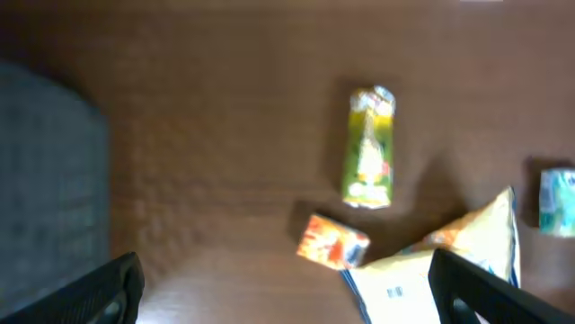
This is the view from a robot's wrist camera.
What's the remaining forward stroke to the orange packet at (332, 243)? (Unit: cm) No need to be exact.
approx. 20 cm
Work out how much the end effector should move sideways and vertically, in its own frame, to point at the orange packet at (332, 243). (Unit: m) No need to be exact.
right 0.05 m; down 0.17 m
